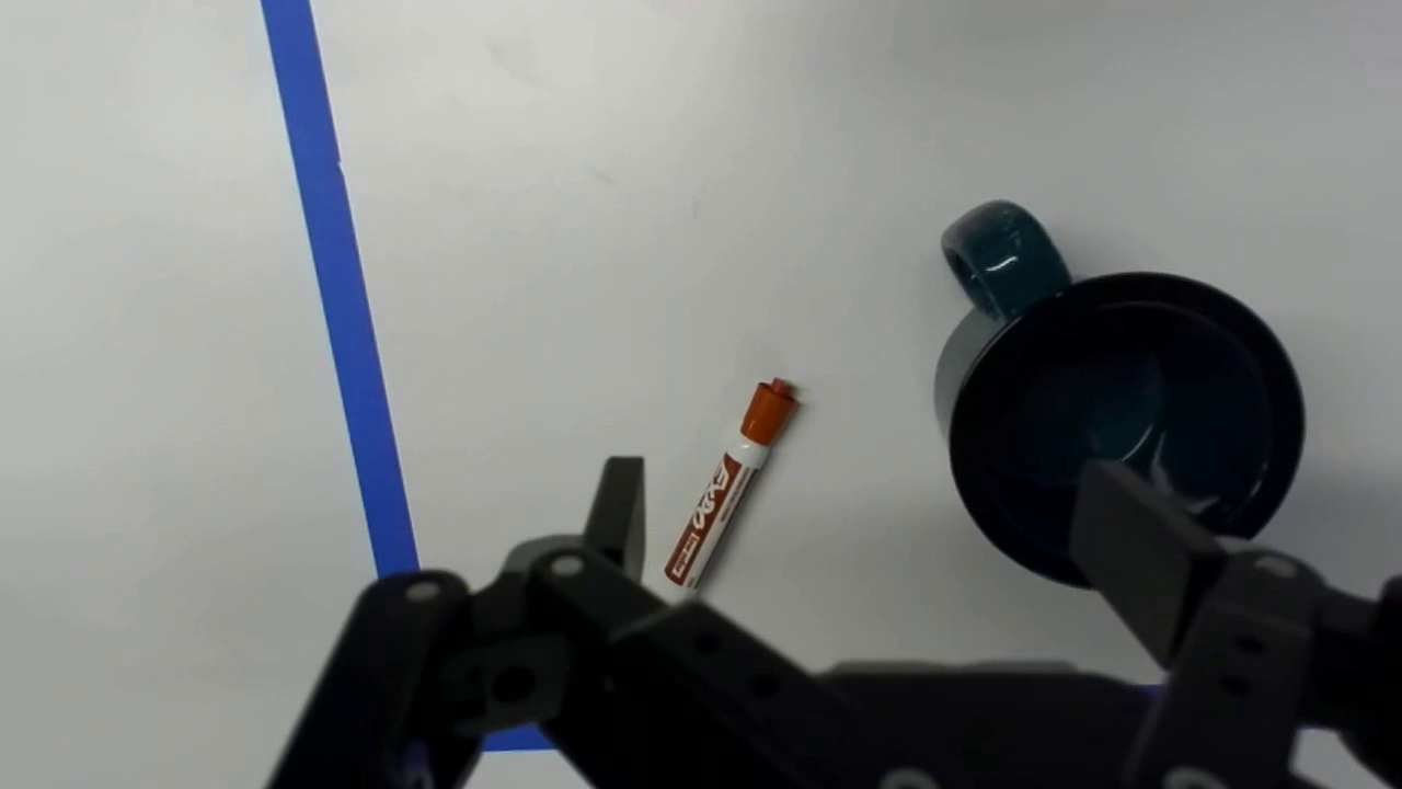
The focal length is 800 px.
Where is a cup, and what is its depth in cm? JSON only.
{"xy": [1096, 374], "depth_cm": 31.9}
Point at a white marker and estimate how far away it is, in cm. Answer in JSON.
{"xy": [723, 489], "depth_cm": 35.6}
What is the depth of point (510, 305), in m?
0.371
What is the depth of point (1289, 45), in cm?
30.2
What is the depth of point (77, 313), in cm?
40.9
